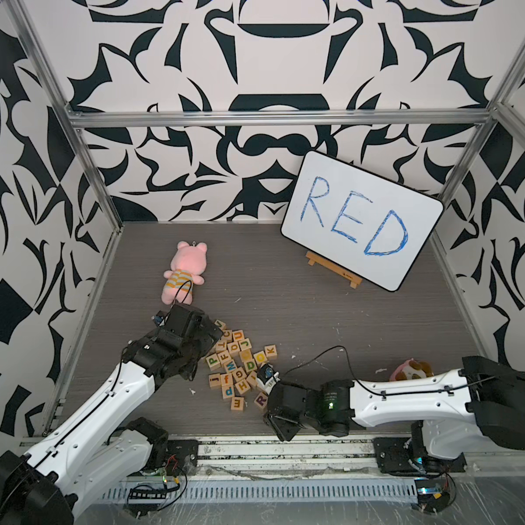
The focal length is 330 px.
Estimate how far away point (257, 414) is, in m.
0.82
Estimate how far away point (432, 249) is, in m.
1.19
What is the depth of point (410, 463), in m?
0.74
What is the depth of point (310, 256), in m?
1.07
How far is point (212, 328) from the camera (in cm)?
75.3
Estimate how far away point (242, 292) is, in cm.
104.5
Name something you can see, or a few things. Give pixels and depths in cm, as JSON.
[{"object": "wooden block brown E", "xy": [237, 403], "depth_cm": 81.0}, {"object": "wooden block green P", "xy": [213, 361], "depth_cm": 87.4}, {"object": "small wooden easel", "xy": [355, 279], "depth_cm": 101.9}, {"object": "whiteboard with RED text", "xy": [376, 228], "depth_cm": 95.1}]
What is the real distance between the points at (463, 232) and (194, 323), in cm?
94.6
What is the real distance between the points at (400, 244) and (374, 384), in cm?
50.6
